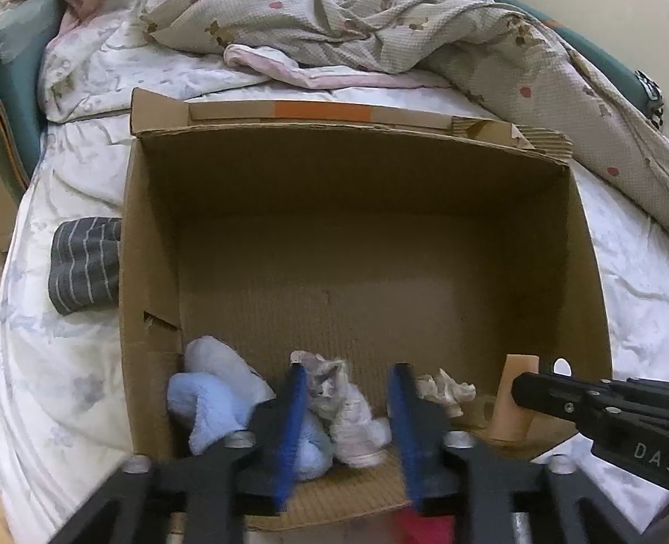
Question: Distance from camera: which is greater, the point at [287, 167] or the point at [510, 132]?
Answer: the point at [510, 132]

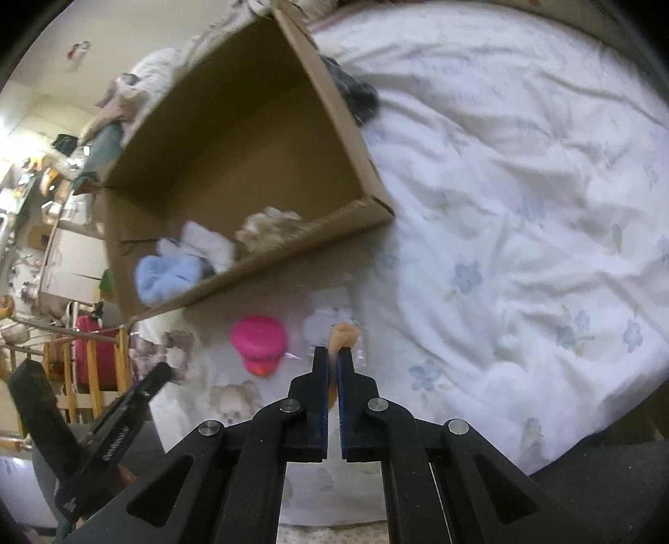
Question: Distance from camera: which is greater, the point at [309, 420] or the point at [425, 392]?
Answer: the point at [425, 392]

